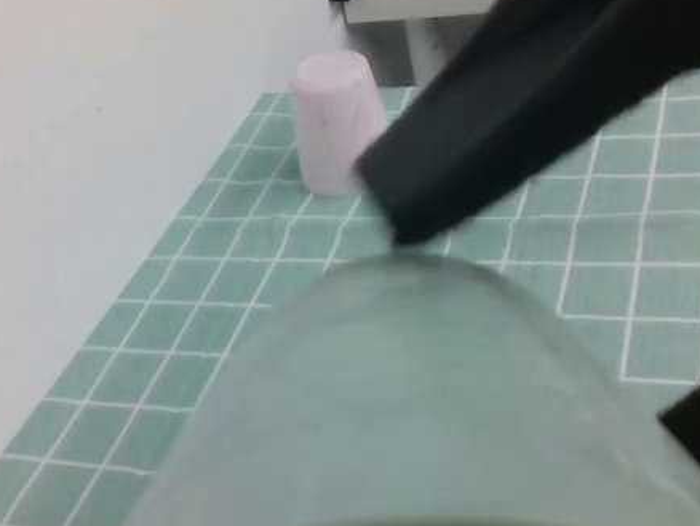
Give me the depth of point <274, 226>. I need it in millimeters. Around 663 mm.
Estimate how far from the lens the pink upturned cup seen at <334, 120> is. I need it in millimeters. Around 634 mm.
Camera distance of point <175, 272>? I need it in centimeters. Around 64.5 cm.
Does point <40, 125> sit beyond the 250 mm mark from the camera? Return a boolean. True
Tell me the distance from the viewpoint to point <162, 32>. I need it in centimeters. Around 64.7 cm.
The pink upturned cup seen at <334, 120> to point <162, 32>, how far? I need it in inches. Around 5.1 in.
